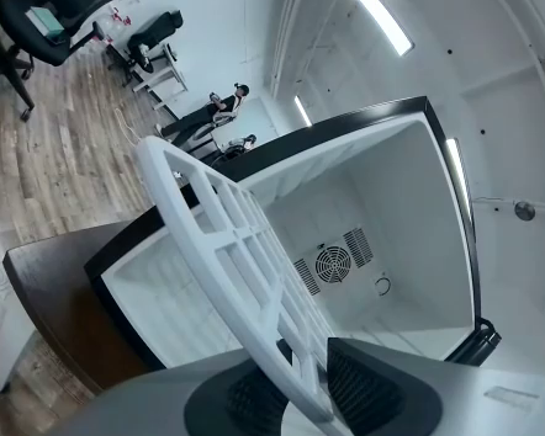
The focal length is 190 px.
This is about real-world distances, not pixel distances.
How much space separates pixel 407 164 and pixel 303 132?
0.163 metres

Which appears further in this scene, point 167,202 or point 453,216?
point 453,216

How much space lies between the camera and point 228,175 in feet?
0.528

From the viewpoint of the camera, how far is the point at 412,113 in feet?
0.552

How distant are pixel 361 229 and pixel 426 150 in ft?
0.696

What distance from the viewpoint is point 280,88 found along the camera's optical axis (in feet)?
13.795

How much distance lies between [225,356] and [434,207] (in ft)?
0.937

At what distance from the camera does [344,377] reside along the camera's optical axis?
0.064m

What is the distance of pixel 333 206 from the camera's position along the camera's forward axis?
1.175 ft

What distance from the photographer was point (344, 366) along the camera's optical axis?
0.212 feet

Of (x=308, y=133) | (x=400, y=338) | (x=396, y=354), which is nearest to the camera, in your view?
(x=396, y=354)

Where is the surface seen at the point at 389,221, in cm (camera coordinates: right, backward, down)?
(21.3, -30.2, 0.0)

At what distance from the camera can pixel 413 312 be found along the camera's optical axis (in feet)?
0.929

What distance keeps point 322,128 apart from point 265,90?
516.9cm

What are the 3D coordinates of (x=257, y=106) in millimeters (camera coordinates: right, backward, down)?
(-434, -4338, -2686)

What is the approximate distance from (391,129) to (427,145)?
0.176ft

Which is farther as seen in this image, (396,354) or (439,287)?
(439,287)

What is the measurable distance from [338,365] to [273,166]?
15.2 cm

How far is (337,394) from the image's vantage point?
0.221ft

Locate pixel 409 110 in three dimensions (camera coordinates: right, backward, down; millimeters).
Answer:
(148, -168, -132)

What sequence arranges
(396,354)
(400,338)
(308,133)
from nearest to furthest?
(396,354)
(308,133)
(400,338)

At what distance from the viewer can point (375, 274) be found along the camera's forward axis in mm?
361
